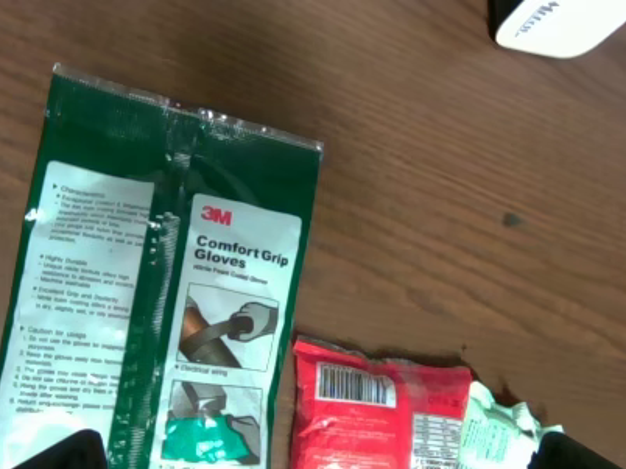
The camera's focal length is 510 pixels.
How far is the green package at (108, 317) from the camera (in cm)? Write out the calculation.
Actual size ≈ 13.2 cm
Endpoints: (11, 299), (285, 351)
Apparent size = sqrt((285 - 11)^2 + (351 - 299)^2) = 279 px
Distance = focal length * actual size / apparent size = 510 * 13.2 / 279 = 24.1 cm
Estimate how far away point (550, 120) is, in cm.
37.6
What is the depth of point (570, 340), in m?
0.363
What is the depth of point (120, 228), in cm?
24.4
